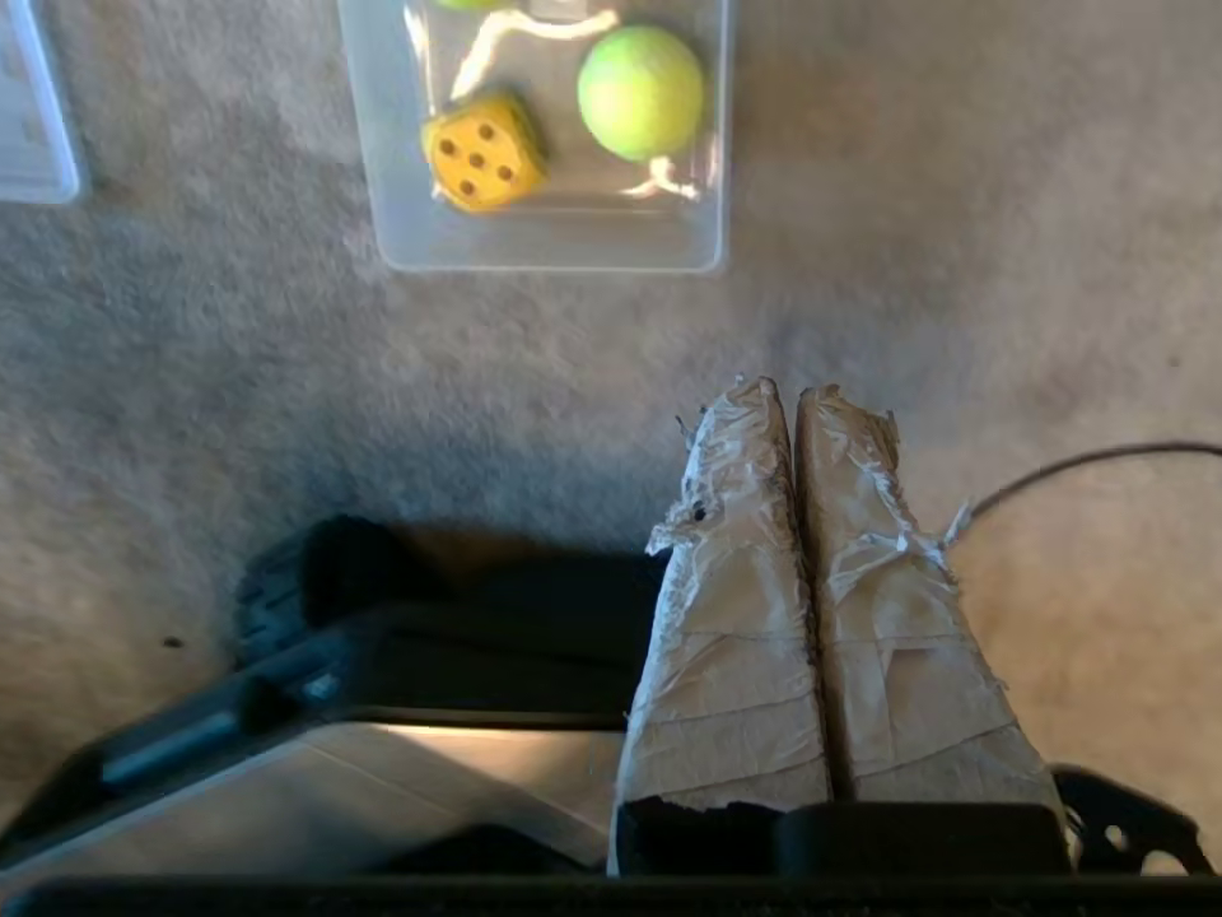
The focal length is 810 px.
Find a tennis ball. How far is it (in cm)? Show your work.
Pixel: (643, 71)
Endpoints: (578, 93), (703, 93)
Size in pixels = 703 - 578 = 125 px
Physical size ~ 6.3 cm
Distance = focal length * physical size / size in pixels = 810 * 6.3 / 125 = 40.8 cm
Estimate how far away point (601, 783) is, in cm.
39.6
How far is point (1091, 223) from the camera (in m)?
0.517
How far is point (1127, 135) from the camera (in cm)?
49.1
